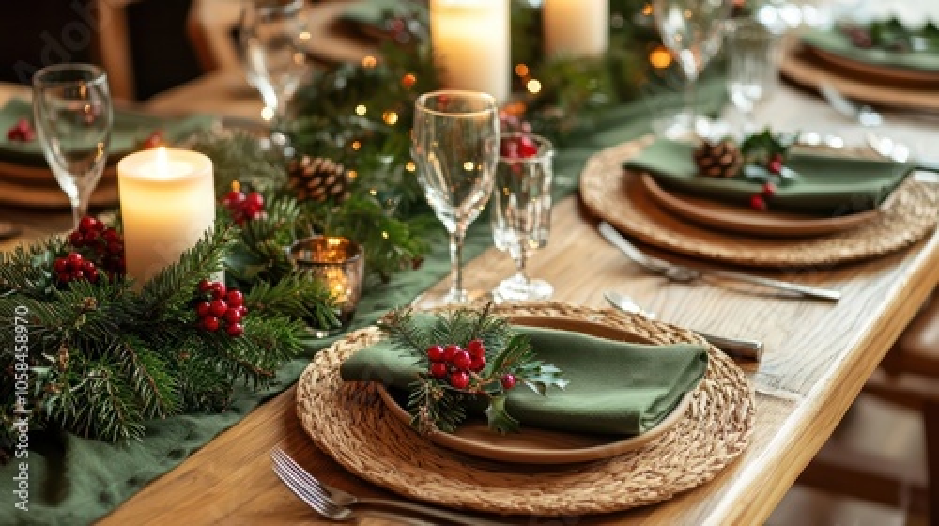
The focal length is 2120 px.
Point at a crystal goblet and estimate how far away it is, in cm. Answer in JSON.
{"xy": [455, 164], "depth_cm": 179.6}
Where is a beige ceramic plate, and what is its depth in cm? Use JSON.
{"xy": [543, 436], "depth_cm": 159.8}
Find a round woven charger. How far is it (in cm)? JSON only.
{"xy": [526, 487], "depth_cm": 154.6}
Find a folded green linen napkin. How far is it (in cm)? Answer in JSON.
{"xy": [588, 369], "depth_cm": 167.1}
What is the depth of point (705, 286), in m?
1.947
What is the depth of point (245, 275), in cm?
185.2
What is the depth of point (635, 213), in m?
2.110
